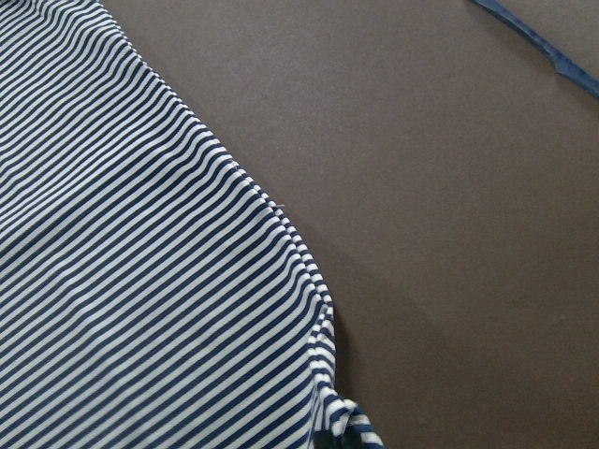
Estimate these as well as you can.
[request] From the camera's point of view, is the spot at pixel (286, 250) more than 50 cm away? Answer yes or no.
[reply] no
